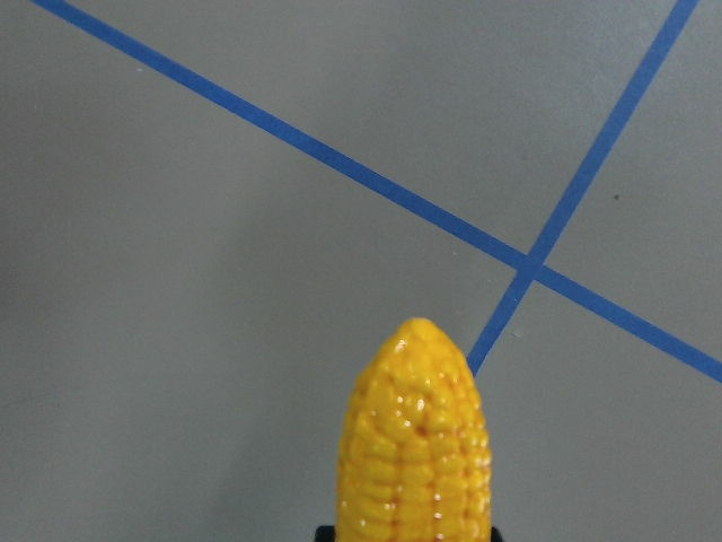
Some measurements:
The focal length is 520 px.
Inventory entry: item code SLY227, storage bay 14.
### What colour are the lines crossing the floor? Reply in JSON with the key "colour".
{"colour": "blue"}

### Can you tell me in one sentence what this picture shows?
A yellow ear of corn, seen from above at the bottom of the view, over a grey surface crossed by blue lines.

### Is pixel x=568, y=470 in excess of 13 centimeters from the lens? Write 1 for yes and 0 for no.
1

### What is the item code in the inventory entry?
The item code is SLY227.

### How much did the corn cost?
Can't tell from the photo.

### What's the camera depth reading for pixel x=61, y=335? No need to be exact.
It's 34 centimeters away.

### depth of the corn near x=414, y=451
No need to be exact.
Depth: 18 centimeters.

